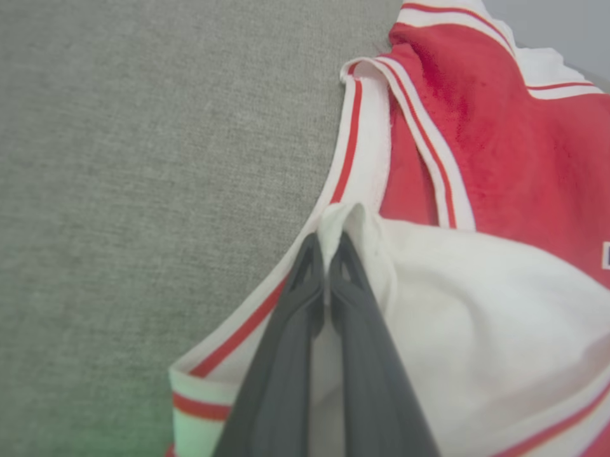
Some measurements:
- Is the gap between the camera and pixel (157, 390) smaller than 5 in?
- Yes.
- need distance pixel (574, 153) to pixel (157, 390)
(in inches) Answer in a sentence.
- The vector from pixel (574, 153) to pixel (157, 390) has a length of 8.3 in.
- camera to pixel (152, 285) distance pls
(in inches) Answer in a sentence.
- Pixel (152, 285) appears at a camera distance of 3.9 in.
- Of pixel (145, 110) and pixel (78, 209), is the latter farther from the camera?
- No.
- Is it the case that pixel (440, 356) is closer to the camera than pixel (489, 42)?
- Yes.
